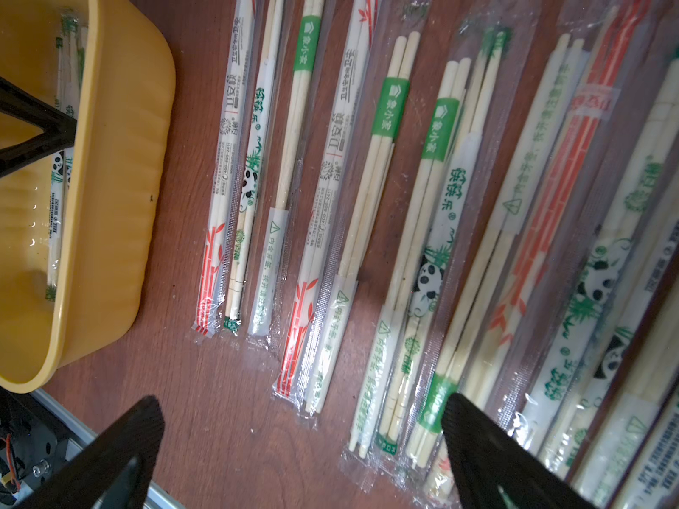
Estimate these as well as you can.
Is the spot at column 559, row 462 farther from the camera than the spot at column 7, row 204? Return a boolean.
=> False
depth check: the spot at column 506, row 228 beyond the spot at column 199, row 22? Return a boolean.
=> False
What distance separates the spot at column 409, row 195 from the camera in m? Leave out the unit.
=> 0.153
Next, the distance between the spot at column 559, row 462 and the spot at column 199, row 22. (in m) Leave out the unit.
=> 0.291
What's the distance between the spot at column 7, row 204 and the spot at column 506, row 228 in m? Leave out the unit.
=> 0.359
